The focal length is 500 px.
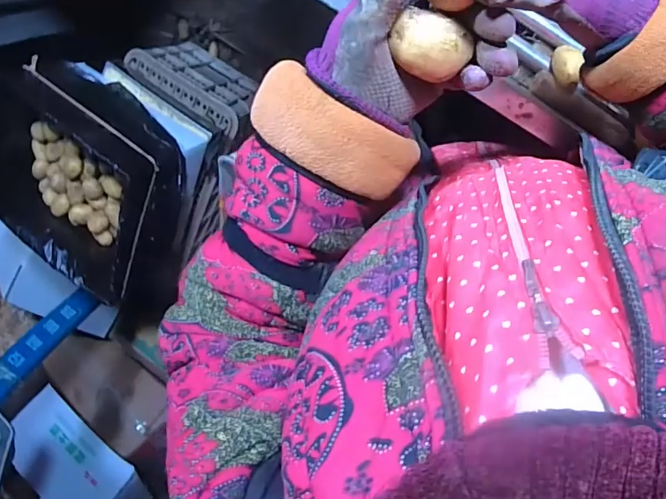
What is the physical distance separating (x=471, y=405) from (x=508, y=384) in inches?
0.70

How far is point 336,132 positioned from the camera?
10.66 inches

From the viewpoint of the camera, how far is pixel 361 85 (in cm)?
26.6

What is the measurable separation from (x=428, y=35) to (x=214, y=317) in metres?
0.221

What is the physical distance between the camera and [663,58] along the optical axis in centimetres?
20.7

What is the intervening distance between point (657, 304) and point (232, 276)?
9.75 inches

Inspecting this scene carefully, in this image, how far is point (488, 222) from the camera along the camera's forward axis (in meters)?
0.251

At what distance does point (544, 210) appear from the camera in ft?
0.743

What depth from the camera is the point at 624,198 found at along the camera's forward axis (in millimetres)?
217

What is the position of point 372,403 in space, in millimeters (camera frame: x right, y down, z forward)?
(13, 62, 194)

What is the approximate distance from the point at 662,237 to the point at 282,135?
209 millimetres

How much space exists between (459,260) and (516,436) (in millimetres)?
119

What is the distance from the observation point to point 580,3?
0.209 meters

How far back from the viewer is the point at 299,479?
187mm

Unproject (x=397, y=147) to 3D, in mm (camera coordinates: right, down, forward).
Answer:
(38, -61, 292)

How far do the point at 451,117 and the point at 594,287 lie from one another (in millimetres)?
471

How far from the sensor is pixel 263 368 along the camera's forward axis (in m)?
0.294

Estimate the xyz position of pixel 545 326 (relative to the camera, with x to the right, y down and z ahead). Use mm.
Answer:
(80, 32, 177)
